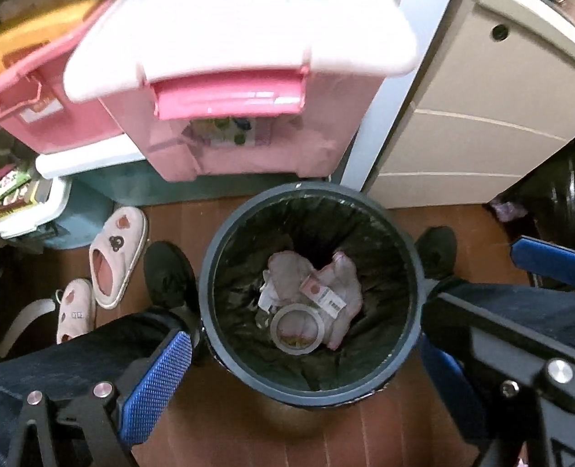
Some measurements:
distance from camera to the spot at pixel (173,245):
63 centimeters
shallower of the spot at pixel (268,454) and the spot at pixel (325,404):
the spot at pixel (325,404)
lens-to-spot at pixel (522,148) distance:
37 centimeters
